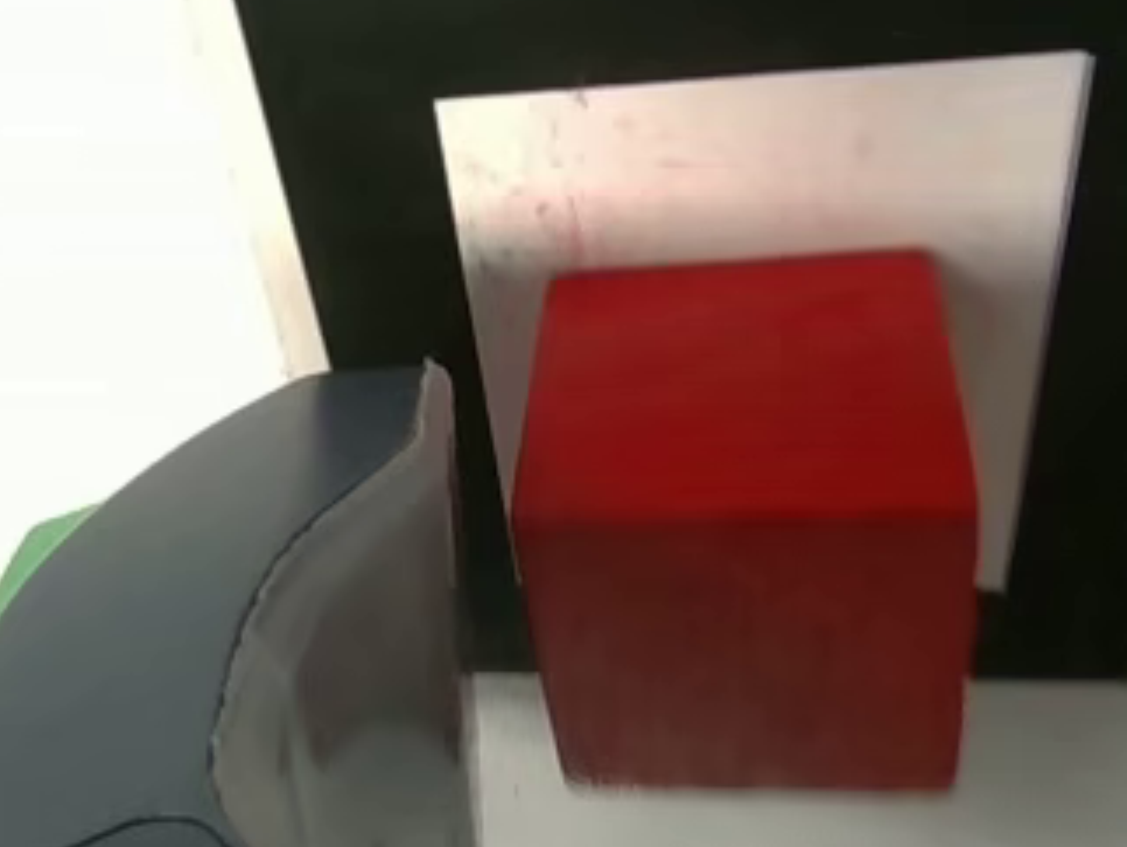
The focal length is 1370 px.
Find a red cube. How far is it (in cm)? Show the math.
Location: (743, 477)
Endpoints: (512, 521), (974, 521)
Span in the image = 974 - 512 = 462 px
True span ≈ 3.9 cm
Depth = focal length * true span / span in the image = 1370 * 3.9 / 462 = 11.6 cm
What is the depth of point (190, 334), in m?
0.164
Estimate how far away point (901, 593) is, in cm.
11.9
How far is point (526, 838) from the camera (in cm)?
22.2
